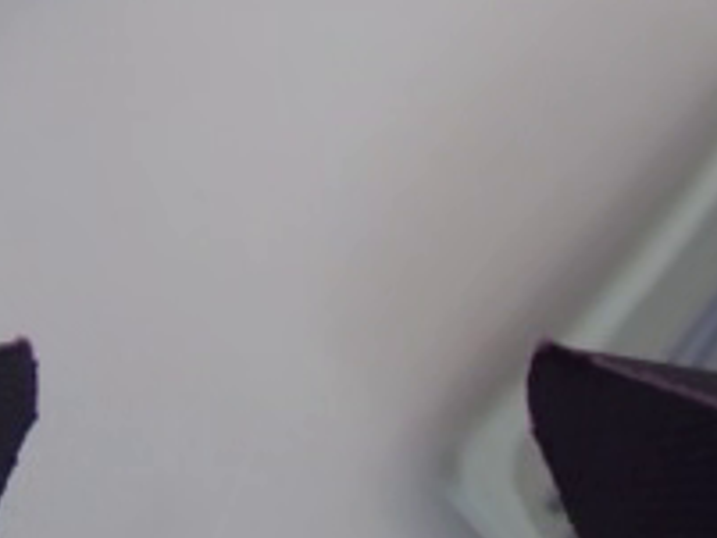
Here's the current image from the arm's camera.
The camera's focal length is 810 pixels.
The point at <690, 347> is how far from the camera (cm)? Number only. 31.7
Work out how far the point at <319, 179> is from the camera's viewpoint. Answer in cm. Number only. 27.7
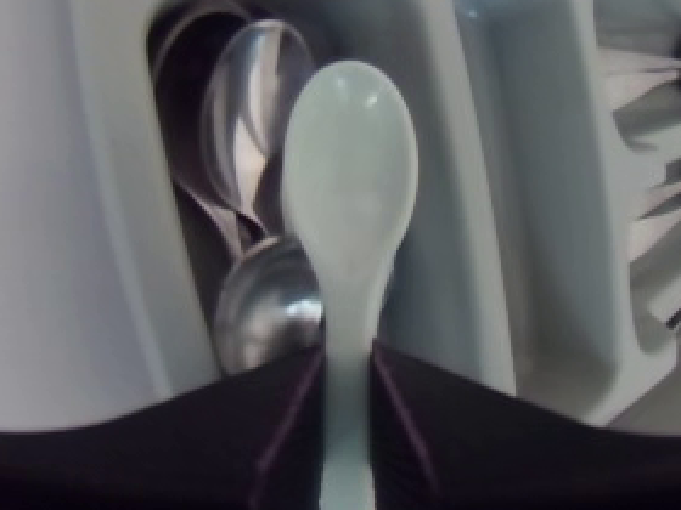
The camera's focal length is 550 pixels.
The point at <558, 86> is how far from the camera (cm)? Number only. 13.5
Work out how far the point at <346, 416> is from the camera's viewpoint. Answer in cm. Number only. 10.3
